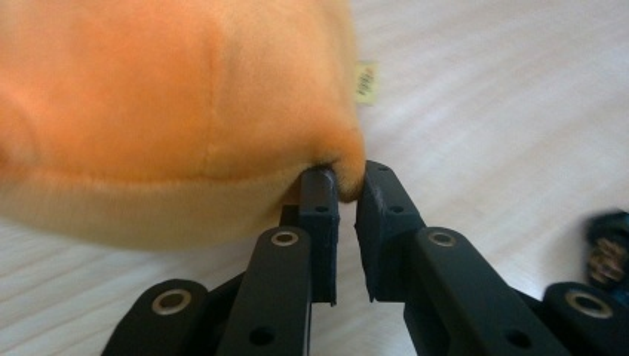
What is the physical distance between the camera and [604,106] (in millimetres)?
165

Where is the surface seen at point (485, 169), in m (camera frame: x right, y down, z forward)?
(0.081, -0.004, 0.152)

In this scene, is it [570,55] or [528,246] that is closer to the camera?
[528,246]

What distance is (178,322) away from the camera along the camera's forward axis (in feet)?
0.17

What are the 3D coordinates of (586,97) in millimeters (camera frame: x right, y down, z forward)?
(143, -43, 168)

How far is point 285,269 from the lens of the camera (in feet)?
0.21

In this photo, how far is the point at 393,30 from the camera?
0.624ft

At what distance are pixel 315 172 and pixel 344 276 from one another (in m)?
0.06

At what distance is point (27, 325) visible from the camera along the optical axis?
0.13 metres

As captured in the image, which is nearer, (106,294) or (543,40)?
(106,294)

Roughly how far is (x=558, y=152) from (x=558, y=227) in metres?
0.04

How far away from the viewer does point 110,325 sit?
128 mm

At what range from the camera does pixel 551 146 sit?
0.16 meters

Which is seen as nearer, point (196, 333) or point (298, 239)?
point (196, 333)

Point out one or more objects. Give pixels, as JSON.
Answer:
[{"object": "soft round orange plush toy", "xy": [171, 111]}]

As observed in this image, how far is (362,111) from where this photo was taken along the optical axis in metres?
0.17

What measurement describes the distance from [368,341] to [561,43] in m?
0.20

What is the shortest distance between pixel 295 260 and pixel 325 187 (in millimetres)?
29
